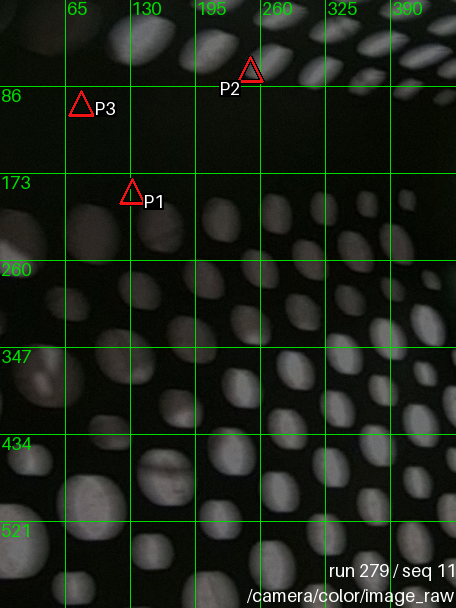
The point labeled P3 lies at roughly 29.4 centimeters from the camera.
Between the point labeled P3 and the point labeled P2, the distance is 7.3 centimeters.
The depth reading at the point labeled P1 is 31.4 centimeters.
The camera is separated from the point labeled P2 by 34.2 centimeters.
